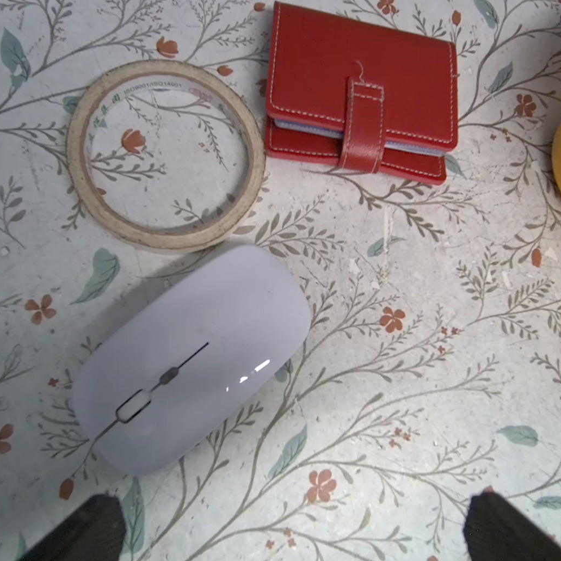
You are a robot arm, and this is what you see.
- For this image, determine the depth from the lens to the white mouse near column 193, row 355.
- approximately 152 mm
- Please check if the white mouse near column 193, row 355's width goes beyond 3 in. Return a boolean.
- false
